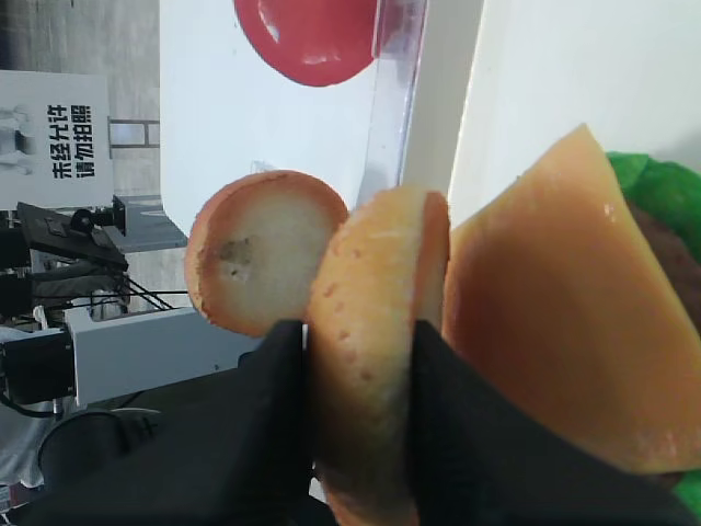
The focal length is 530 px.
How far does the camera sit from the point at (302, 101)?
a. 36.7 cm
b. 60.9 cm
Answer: a
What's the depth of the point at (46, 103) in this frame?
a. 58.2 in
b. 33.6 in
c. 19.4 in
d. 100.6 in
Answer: d
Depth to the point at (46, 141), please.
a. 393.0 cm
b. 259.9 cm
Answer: b
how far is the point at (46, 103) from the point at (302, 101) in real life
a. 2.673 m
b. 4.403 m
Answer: a
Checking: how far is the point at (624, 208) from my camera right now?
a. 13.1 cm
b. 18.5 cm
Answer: a
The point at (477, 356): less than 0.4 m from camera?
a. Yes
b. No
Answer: a
